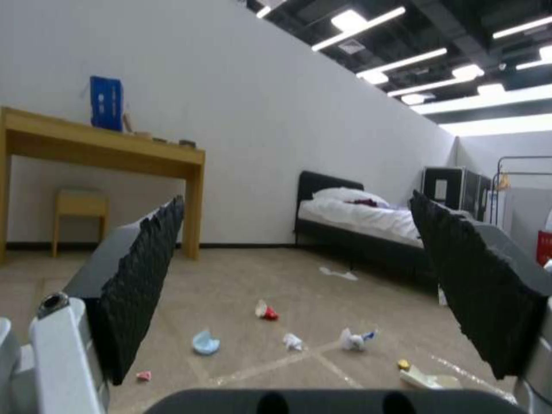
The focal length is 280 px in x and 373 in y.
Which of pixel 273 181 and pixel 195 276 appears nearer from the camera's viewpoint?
pixel 195 276

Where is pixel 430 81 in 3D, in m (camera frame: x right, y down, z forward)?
(4.332, -2.634, 7.835)

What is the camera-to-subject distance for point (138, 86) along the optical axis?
2609 mm

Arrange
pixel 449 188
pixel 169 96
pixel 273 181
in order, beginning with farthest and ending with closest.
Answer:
1. pixel 449 188
2. pixel 273 181
3. pixel 169 96

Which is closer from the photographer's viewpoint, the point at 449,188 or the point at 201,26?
the point at 201,26

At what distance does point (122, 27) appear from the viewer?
8.170 ft

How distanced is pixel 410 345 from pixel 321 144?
2.836 metres

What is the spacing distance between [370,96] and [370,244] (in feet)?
8.015

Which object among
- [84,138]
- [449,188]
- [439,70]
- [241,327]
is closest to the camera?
[241,327]

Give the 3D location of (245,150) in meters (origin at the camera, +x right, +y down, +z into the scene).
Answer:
(-0.381, -0.499, 3.349)

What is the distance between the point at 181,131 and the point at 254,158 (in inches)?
35.84

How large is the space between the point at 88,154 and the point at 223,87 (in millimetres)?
1445

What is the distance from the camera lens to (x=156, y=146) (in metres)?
2.397

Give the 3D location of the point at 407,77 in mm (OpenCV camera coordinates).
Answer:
(3694, -2727, 7864)

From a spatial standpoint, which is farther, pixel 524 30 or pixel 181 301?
pixel 524 30

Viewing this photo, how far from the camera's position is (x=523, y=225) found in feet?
17.172

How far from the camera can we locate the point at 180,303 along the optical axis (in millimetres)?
1652

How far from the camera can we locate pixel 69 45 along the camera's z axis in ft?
7.474

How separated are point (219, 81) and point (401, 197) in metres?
3.912

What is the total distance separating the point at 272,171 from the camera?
3.594 meters

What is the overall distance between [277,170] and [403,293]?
6.143 ft

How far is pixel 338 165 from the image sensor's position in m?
4.321

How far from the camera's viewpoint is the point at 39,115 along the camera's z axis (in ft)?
6.325
